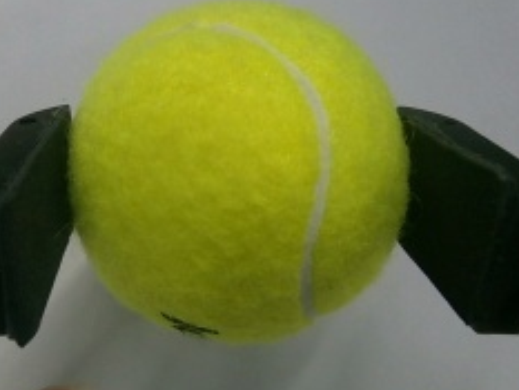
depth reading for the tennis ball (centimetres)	7.9
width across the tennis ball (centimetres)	6.5
